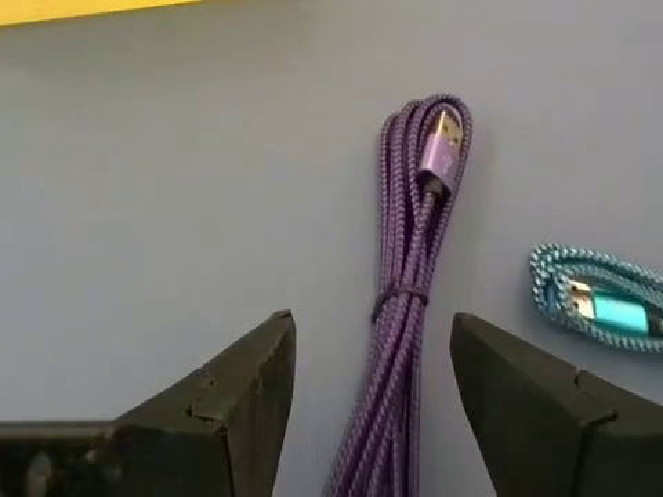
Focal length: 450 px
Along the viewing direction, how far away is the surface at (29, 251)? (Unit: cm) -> about 13.6 cm
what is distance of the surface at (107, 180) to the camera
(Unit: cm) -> about 15.1 cm
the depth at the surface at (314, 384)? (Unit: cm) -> about 12.6 cm
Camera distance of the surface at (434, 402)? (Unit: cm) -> about 12.8 cm
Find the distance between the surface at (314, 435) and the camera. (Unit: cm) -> about 12.0 cm
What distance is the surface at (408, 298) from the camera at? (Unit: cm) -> about 14.0 cm
